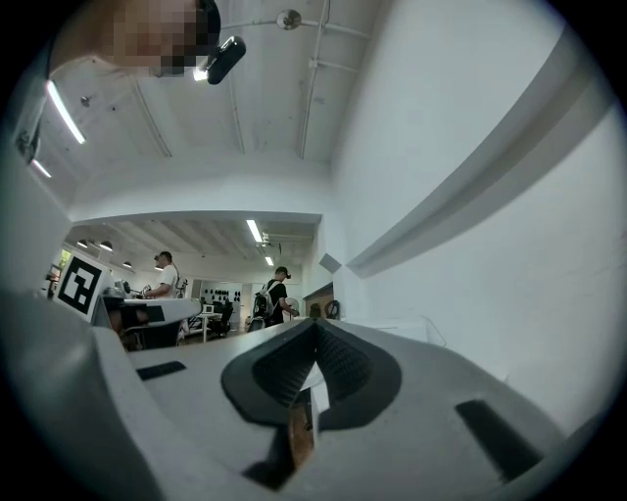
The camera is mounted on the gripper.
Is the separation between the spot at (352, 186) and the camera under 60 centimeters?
No
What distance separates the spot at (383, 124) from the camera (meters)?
0.721 meters
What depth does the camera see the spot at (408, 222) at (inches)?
26.5 inches
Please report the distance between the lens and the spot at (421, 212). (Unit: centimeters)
58.9 centimeters
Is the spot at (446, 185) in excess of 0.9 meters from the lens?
No
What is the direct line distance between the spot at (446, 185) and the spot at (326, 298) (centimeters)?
266.4 centimeters
